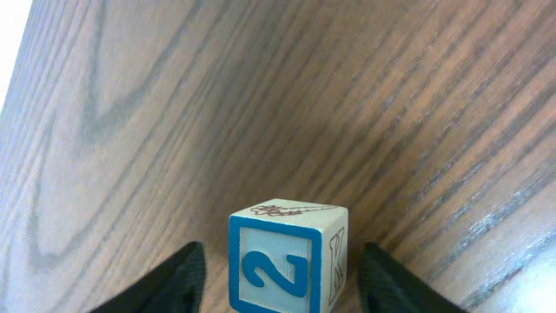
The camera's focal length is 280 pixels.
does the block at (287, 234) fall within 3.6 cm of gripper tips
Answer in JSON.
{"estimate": true}
